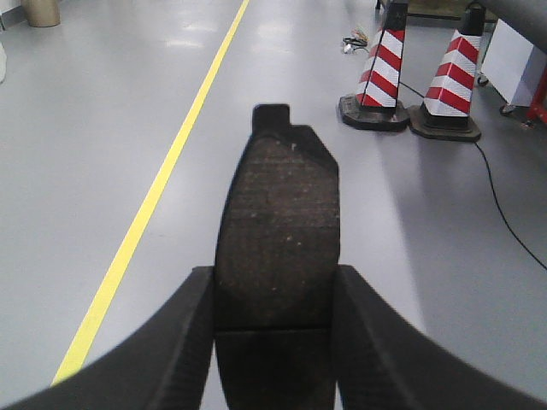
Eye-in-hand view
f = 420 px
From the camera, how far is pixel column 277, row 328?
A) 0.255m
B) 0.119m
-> B
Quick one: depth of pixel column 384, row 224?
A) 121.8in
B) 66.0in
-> B
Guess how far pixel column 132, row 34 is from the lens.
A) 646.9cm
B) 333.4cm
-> B
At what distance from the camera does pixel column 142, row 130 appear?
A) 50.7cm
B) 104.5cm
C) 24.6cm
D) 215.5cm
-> D
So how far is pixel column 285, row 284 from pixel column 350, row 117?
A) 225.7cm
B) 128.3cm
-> A
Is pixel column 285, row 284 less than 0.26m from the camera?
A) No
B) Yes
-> B
